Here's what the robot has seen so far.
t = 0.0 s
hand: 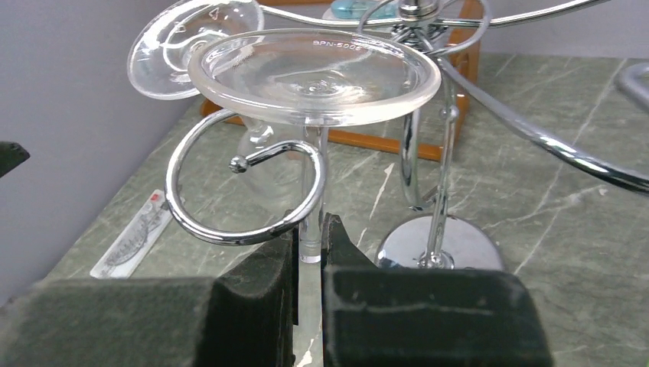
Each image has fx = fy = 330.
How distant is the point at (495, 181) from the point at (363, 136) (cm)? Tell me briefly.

approx 20.3 cm

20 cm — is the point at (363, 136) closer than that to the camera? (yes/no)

No.

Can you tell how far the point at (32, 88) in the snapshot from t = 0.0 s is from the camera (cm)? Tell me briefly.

It's 52.4 cm away.

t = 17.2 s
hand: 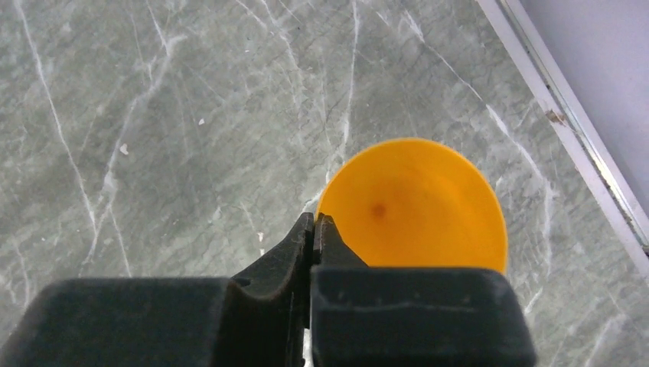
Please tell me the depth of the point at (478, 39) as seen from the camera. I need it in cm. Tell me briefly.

The camera is 29.1 cm from the point at (478, 39).

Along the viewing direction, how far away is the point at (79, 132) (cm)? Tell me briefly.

The camera is 30.2 cm from the point at (79, 132).

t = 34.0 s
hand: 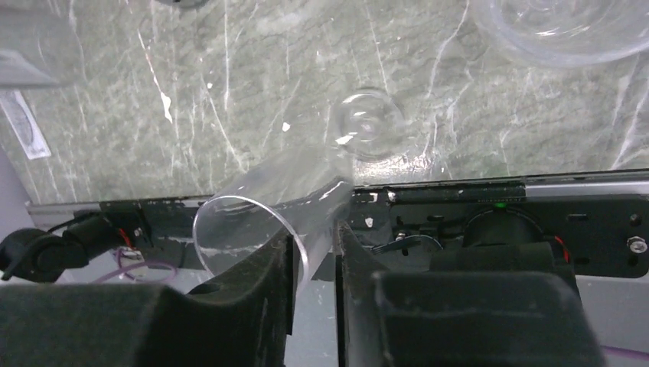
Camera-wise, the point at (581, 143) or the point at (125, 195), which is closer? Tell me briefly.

I'd say the point at (581, 143).

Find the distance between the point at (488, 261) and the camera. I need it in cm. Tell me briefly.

18.8 cm.

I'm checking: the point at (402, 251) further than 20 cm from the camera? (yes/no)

Yes.

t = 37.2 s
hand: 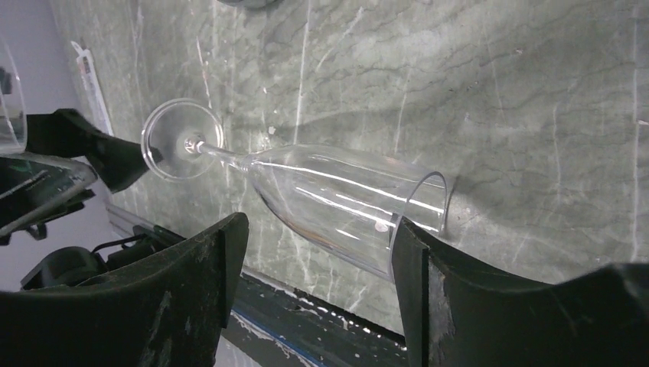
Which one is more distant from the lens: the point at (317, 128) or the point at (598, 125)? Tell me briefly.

Looks like the point at (317, 128).

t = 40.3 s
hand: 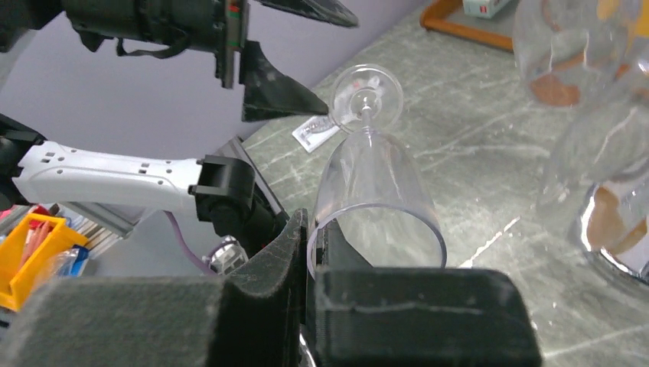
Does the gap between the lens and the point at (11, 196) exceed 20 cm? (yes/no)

Yes.

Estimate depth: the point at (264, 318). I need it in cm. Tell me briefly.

I'd estimate 4.7 cm.

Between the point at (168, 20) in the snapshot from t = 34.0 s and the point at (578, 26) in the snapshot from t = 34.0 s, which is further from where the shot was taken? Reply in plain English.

The point at (168, 20) in the snapshot from t = 34.0 s, I'd say.

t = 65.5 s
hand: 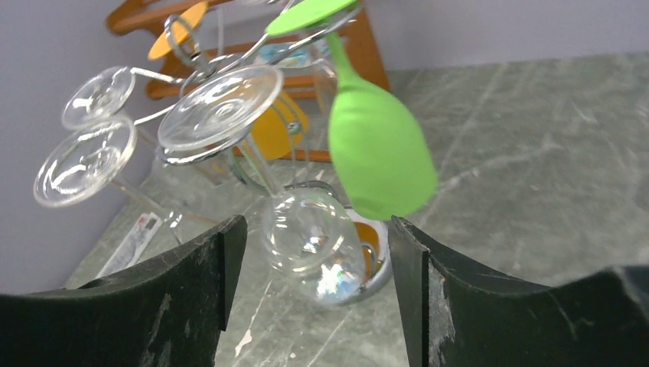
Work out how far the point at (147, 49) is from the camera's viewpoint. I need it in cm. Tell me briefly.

It's roughly 83.3 cm from the lens.

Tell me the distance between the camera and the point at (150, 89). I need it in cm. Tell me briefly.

Looks like 72.3 cm.

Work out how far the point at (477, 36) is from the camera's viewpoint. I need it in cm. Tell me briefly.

58.3 cm from the camera.

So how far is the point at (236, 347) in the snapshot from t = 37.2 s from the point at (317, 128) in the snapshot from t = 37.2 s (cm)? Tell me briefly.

~31.9 cm

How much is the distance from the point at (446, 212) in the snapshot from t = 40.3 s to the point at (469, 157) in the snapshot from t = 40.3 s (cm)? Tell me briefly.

It comes to 9.2 cm.

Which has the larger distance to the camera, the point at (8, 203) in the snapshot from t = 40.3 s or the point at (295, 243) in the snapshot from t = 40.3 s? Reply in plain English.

Looks like the point at (8, 203) in the snapshot from t = 40.3 s.

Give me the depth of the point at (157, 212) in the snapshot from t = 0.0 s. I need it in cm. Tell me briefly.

Somewhere near 58.1 cm.

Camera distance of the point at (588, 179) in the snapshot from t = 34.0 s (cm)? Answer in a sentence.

The point at (588, 179) in the snapshot from t = 34.0 s sits about 25.6 cm away.

